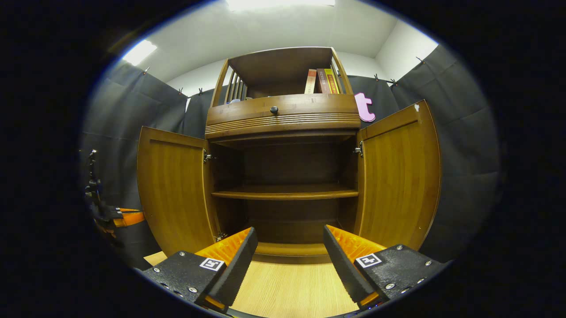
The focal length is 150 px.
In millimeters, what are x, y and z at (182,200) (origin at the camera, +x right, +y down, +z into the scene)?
(-331, 142, 360)

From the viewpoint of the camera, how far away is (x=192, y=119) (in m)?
1.092

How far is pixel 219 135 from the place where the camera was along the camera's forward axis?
0.477 metres

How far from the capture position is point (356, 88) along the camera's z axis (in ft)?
2.889

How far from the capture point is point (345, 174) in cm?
60.7

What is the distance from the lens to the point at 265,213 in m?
0.822

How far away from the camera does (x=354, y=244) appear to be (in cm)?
9.0

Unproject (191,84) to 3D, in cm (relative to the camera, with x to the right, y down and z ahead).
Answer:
(-115.8, -111.7, 122.9)

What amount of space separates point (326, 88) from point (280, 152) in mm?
476

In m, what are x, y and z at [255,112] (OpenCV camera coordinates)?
(-0.100, -0.199, 0.463)

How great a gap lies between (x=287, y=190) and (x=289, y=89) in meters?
0.749

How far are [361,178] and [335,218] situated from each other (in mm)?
486

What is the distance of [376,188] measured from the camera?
0.311 metres

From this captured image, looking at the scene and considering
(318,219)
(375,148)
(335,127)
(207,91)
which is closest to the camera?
(375,148)

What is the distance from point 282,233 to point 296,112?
26.06 inches

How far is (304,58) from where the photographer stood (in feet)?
1.920

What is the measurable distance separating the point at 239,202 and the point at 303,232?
0.402 m

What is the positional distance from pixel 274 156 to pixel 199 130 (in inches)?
31.32

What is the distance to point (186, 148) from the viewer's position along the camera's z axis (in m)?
0.395

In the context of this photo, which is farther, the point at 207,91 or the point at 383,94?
the point at 207,91

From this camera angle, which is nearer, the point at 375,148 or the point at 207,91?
the point at 375,148

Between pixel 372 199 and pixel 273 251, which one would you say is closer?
pixel 372 199

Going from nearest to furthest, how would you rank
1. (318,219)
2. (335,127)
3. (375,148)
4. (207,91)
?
(375,148)
(335,127)
(318,219)
(207,91)
